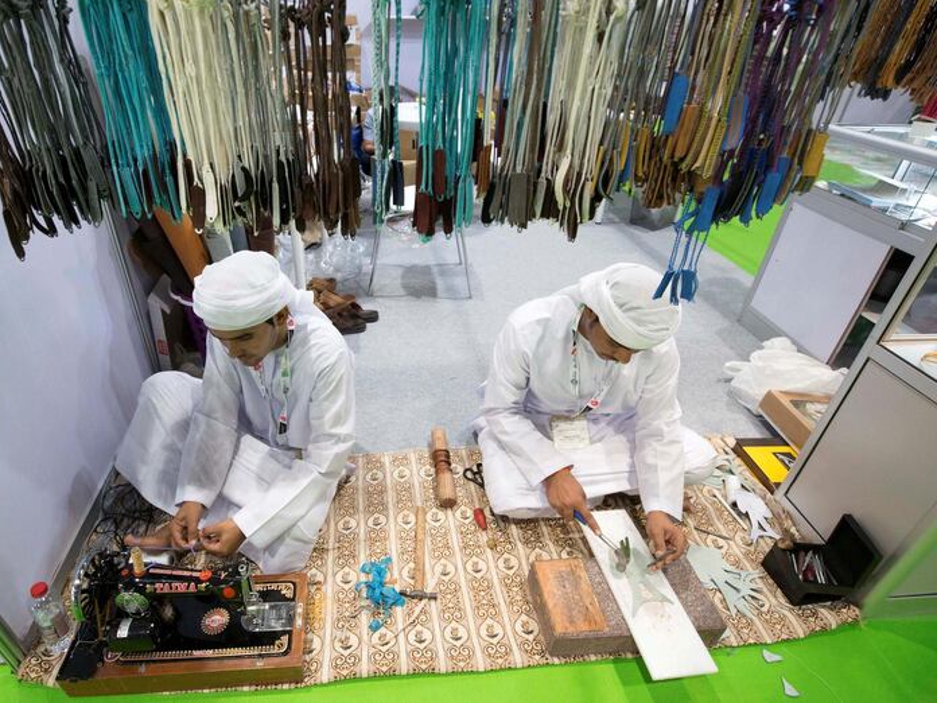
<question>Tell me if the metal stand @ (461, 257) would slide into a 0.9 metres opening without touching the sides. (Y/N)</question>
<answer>Y</answer>
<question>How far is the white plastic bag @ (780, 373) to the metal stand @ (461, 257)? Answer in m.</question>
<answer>1.41 metres</answer>
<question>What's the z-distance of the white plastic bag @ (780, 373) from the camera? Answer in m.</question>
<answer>1.92 metres</answer>
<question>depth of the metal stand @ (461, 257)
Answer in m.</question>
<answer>2.93 metres</answer>
